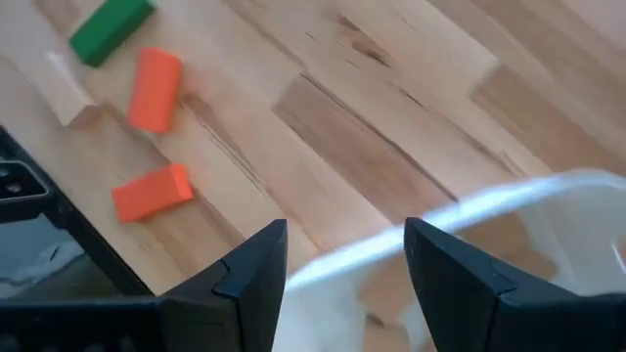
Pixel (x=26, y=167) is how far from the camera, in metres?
around 0.274 m
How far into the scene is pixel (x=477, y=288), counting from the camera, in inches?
around 2.6 in
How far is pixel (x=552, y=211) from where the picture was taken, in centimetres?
around 21.2 cm
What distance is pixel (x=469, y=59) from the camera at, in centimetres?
around 22.0 cm
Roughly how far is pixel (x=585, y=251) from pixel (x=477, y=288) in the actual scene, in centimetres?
around 20.5 cm
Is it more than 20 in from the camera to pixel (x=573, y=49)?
no
